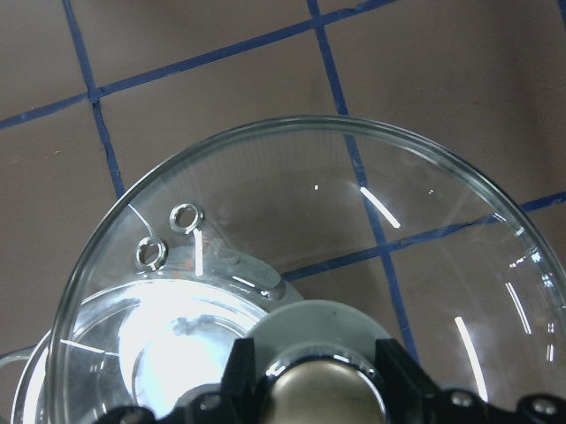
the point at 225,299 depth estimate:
22.9 centimeters
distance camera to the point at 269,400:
12.5 centimeters
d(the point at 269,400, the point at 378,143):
12.7 centimeters
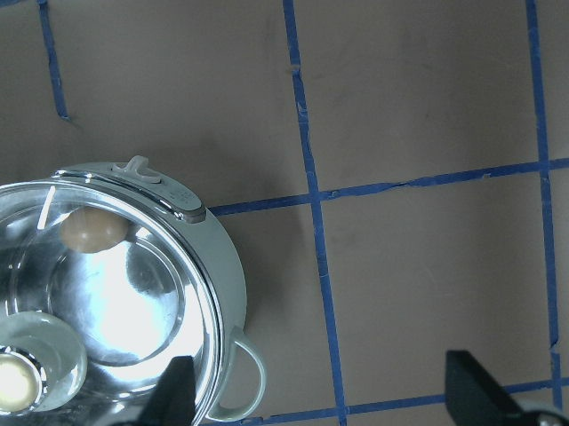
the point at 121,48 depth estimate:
40.9 centimeters
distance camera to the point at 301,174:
42.1 centimeters
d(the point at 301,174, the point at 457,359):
29.9 centimeters
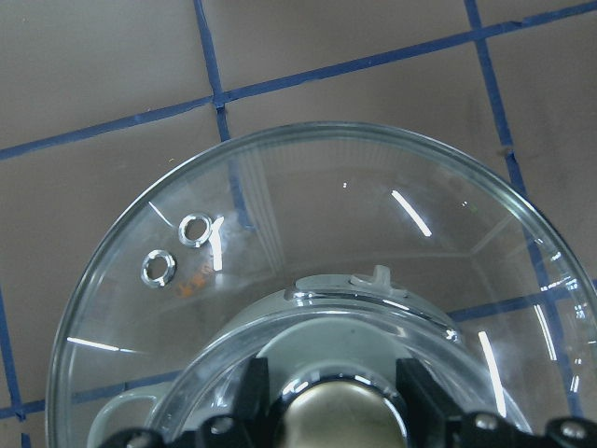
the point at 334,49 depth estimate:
39.3 centimeters
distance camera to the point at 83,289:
19.8 centimeters
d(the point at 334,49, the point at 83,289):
30.0 centimeters
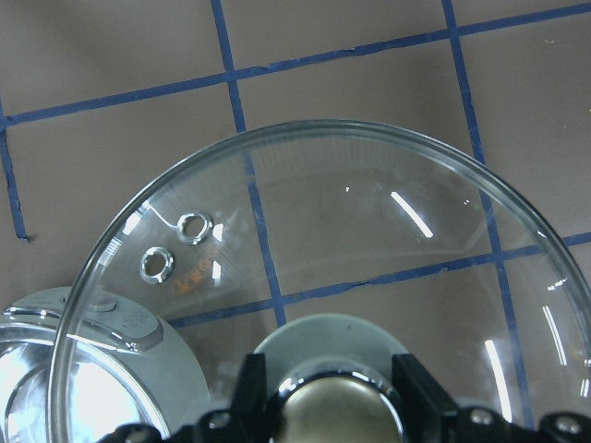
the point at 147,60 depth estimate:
43.8 centimeters
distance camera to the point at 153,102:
43.8 centimeters
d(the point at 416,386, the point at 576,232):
40.6 centimeters
